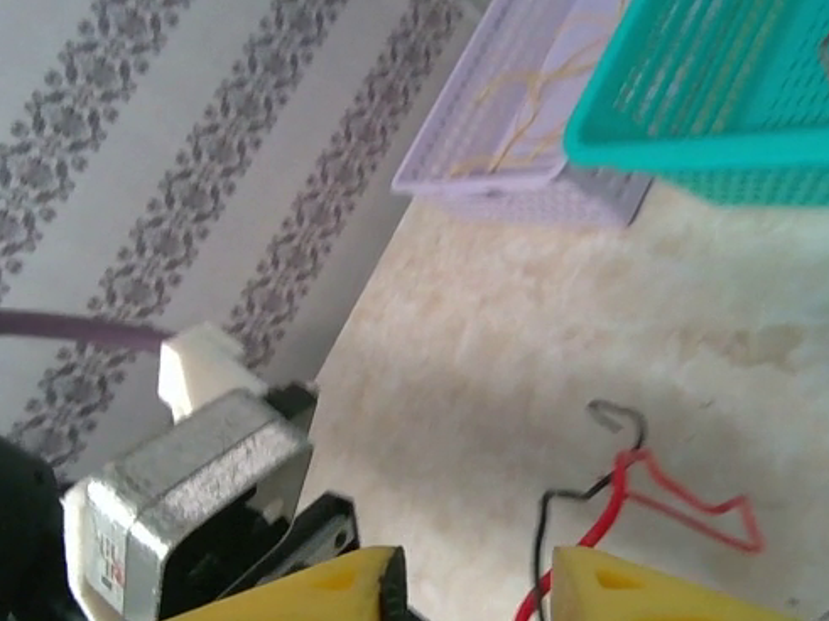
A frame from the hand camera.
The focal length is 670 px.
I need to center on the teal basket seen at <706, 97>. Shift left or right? right
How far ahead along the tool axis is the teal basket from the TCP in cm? 37.6 cm
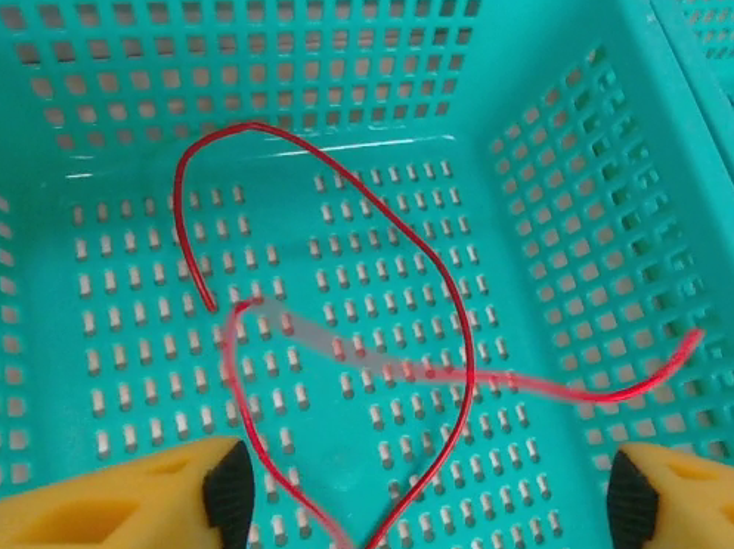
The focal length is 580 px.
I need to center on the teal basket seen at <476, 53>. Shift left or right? right
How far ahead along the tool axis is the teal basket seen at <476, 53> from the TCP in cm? 19.3 cm
